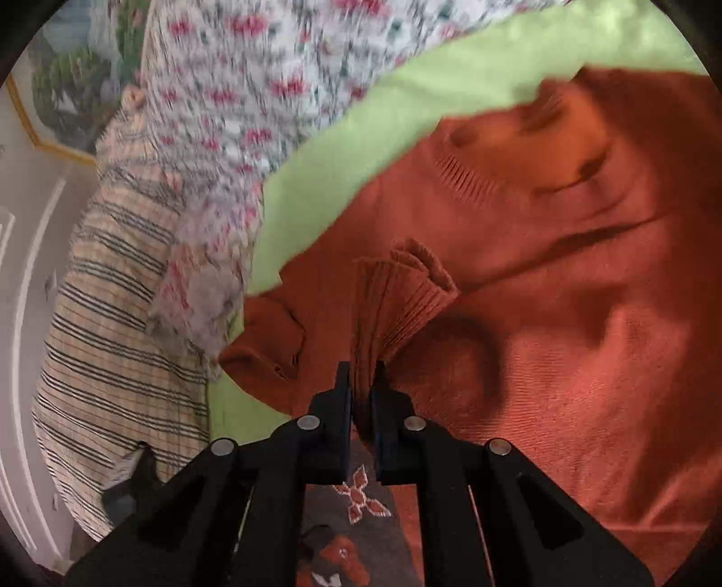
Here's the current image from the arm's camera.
Which of these two is further from the camera: the point at column 321, row 478, the point at column 391, row 491?
=> the point at column 391, row 491
Which is nearer in depth, the point at column 445, row 120 or the point at column 297, row 438?
=> the point at column 297, row 438
Depth of the point at column 520, row 435 from the viewer? In cm, please.
=> around 11.7 cm
Distance, the point at column 171, row 400 to the point at column 321, row 478? In cm, please.
=> around 58.1 cm
Find the distance between the point at column 242, row 211 and the camera. In cm, please.
=> around 54.5 cm
distance camera the point at column 171, row 400
In cm, please.
=> around 46.6 cm
